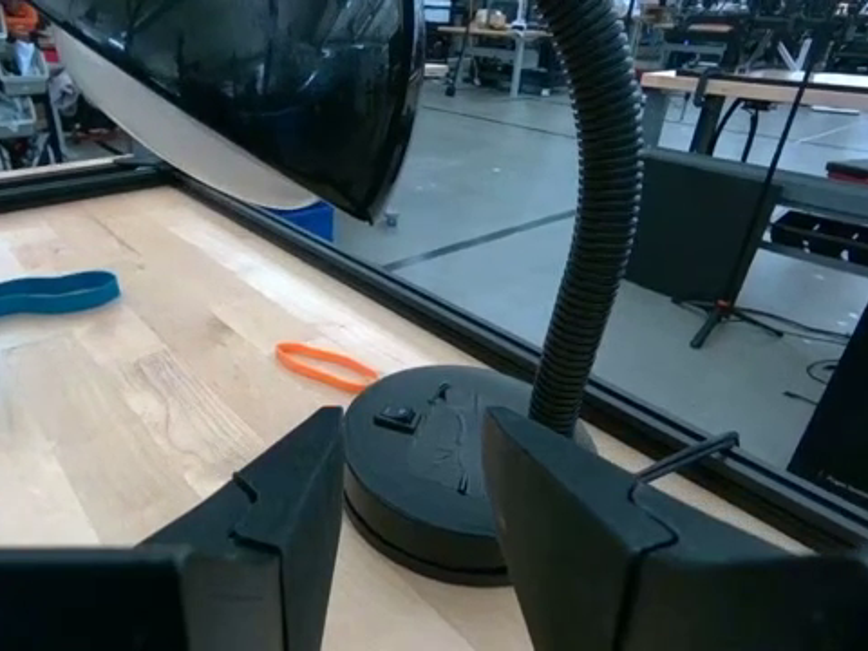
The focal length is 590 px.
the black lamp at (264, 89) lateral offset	Left 0.034 m
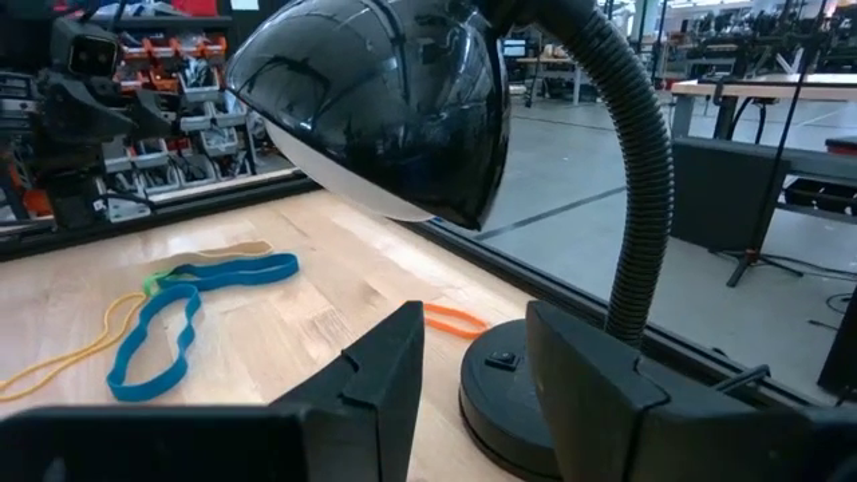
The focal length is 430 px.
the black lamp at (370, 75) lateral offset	Left 0.034 m
